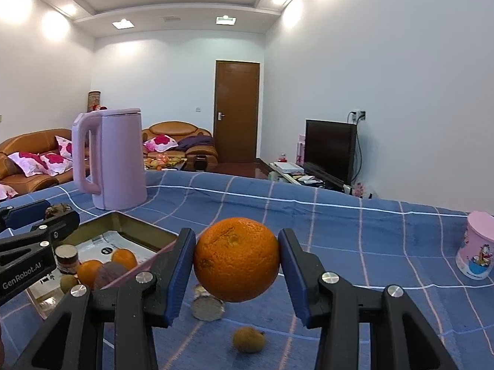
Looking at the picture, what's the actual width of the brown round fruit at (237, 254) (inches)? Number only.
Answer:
1.6
